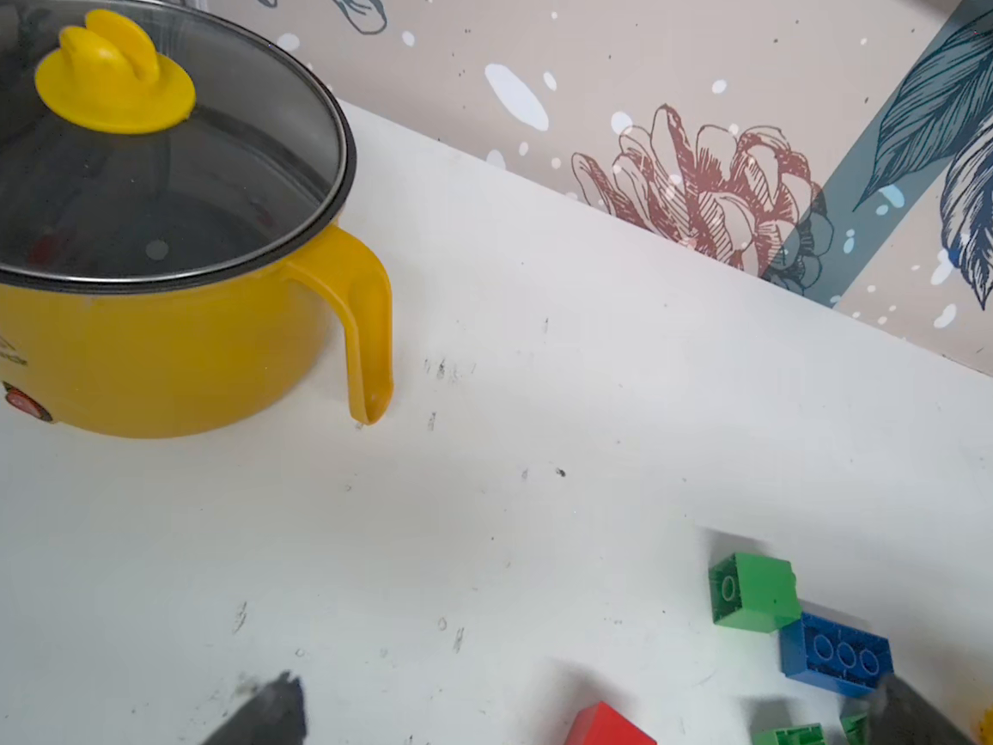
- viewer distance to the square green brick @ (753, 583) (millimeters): 329
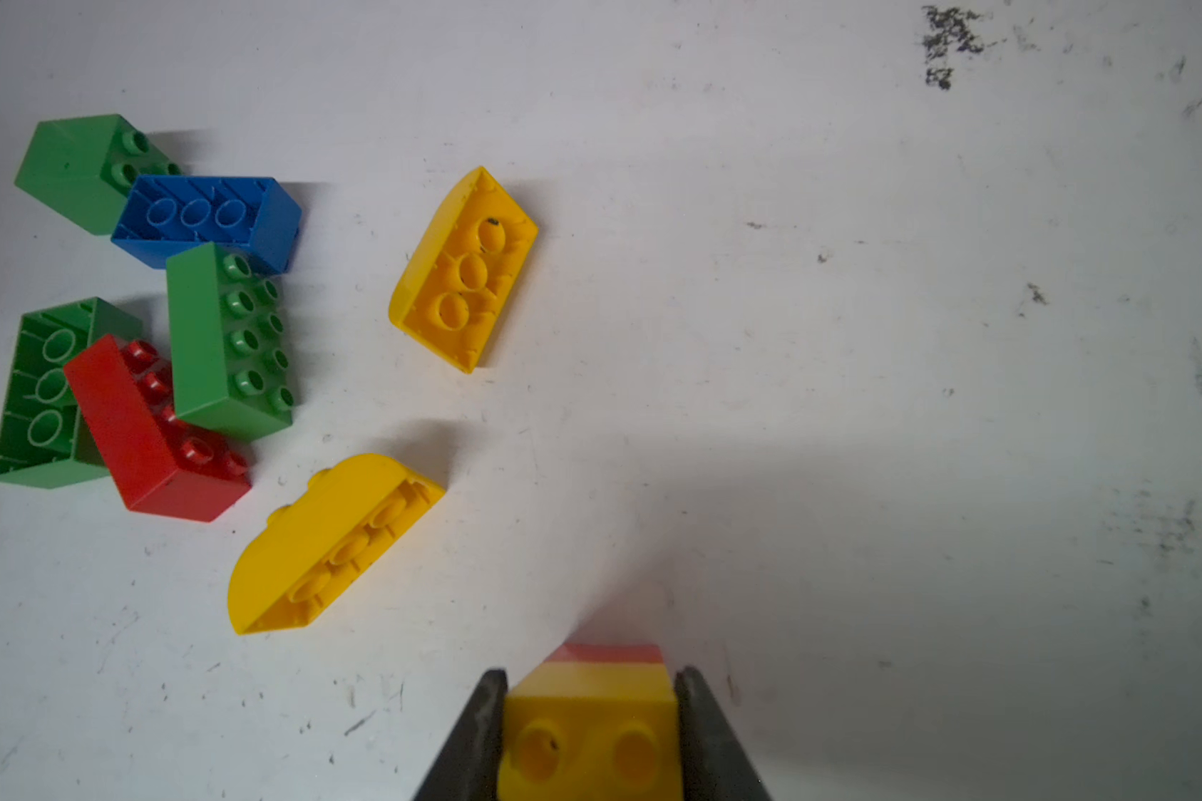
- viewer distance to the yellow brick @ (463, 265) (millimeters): 173
